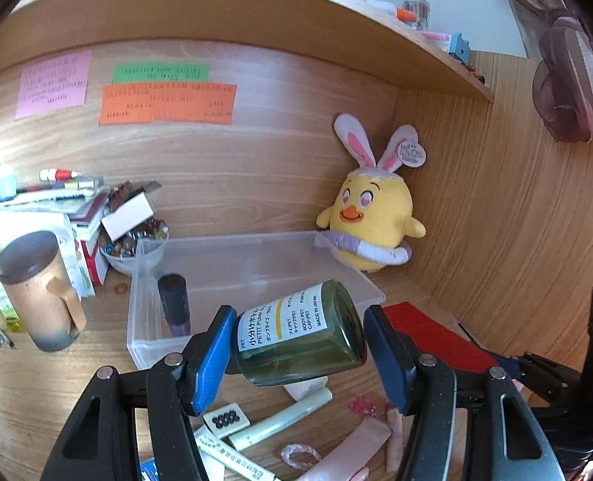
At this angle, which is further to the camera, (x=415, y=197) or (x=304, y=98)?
(x=415, y=197)

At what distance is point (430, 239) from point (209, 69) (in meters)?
0.455

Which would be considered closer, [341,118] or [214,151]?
[214,151]

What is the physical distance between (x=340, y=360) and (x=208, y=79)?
37.9 cm

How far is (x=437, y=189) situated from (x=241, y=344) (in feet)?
1.341

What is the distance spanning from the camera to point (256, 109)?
1.159ft

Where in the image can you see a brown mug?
(39, 293)

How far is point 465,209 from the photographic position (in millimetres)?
337

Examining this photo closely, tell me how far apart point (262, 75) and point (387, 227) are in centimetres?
30.7

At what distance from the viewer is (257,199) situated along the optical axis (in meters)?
0.432

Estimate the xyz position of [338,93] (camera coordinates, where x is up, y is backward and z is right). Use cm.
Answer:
(26.2, -38.8, 7.3)

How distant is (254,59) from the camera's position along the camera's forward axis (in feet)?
1.005

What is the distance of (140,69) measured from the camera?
0.792ft

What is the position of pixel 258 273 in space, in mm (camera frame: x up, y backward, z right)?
(-48, -366, -56)

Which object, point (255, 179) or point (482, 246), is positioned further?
point (255, 179)

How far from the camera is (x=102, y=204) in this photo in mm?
269

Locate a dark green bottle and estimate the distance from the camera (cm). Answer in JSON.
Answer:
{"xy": [298, 334], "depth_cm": 9.6}

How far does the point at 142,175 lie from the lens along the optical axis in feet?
1.060

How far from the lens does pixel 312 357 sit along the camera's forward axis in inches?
3.73

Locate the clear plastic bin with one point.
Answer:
(236, 268)

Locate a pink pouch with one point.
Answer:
(339, 463)

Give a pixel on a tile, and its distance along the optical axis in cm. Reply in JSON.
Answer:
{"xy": [225, 418], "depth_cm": 16.5}

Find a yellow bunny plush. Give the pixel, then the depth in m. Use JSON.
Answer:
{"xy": [371, 223], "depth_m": 0.376}
